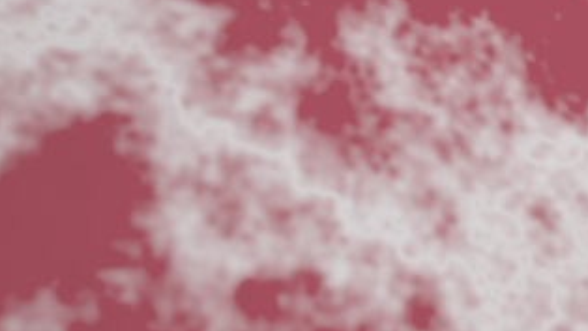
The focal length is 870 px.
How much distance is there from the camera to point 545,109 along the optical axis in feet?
0.819

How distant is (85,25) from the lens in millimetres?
228

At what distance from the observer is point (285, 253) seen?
0.707 ft

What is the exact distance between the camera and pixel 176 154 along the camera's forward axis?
0.721 ft

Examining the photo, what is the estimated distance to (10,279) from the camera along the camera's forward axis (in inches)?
7.87

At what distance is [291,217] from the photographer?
0.720 ft

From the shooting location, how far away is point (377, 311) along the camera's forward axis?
0.703 ft

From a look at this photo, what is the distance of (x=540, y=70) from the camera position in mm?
255
